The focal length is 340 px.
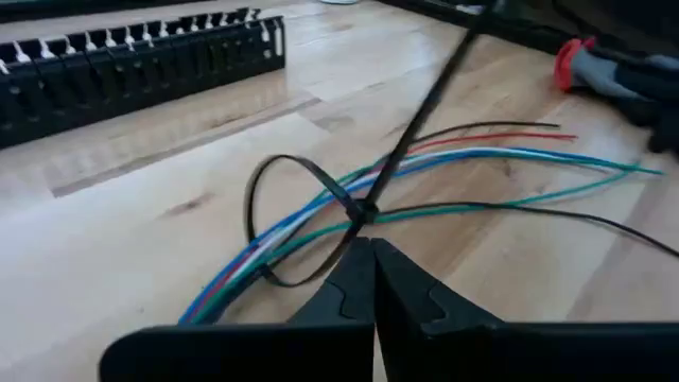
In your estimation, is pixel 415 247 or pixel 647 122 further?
pixel 647 122

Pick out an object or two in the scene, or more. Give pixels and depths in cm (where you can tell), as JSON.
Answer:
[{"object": "cables", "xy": [477, 153]}, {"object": "black ziptie", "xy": [278, 181], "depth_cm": 21.5}]

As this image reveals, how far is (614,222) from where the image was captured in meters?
0.21

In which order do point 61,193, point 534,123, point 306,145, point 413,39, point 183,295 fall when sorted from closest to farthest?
point 183,295
point 61,193
point 306,145
point 534,123
point 413,39

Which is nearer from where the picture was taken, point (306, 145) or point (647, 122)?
point (306, 145)

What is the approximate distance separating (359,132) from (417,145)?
46 millimetres

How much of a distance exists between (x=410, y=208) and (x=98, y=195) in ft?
0.59

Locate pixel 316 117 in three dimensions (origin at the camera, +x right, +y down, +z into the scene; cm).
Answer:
(-2.1, -6.3, 27.9)

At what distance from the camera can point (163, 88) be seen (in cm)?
27.3

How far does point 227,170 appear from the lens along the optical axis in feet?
0.72

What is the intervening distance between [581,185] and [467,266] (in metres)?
0.13

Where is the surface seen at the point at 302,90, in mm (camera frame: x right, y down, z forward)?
(-36, -95, 314)

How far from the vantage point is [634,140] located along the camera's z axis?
0.29 metres

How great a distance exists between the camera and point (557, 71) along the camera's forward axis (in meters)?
0.36

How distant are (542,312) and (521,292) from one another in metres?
0.01

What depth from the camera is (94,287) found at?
151mm

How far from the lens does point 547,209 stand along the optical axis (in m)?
0.22

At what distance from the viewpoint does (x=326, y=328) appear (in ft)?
0.11
